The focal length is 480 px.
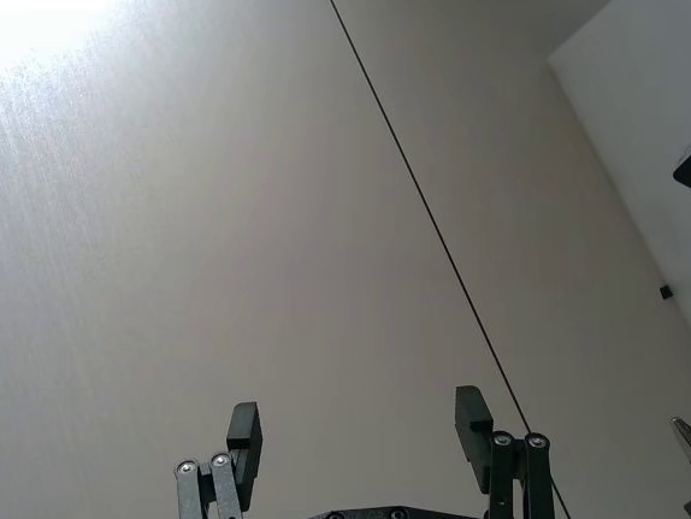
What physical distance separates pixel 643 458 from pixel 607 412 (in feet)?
0.247

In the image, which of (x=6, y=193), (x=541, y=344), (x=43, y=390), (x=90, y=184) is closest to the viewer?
(x=43, y=390)

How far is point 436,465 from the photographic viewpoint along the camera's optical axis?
0.469 m

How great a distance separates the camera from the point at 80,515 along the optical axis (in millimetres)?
327

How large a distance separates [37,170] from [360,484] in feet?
1.282

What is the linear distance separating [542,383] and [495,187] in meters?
0.265

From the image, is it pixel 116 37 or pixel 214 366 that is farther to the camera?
pixel 116 37

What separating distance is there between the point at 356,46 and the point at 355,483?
521 millimetres

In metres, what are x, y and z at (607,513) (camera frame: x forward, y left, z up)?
(0.551, -0.303, -0.294)

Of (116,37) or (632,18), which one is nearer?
(116,37)

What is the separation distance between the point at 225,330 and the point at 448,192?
0.340 meters

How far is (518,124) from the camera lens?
732mm

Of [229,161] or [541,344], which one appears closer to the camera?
[229,161]

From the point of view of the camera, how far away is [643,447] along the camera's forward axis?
62.0 centimetres

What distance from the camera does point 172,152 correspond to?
1.492ft

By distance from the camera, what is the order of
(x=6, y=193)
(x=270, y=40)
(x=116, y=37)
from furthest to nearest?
(x=270, y=40), (x=116, y=37), (x=6, y=193)

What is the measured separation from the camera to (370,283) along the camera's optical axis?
509 mm

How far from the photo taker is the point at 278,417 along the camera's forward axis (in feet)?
1.361

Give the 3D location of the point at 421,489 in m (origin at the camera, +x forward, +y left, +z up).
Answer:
(0.452, -0.073, -0.219)

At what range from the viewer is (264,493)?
38.7cm

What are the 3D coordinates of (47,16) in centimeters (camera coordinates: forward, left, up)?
(43.9, 28.3, 23.1)

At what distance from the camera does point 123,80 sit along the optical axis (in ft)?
1.492

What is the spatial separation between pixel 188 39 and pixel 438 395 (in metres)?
0.465
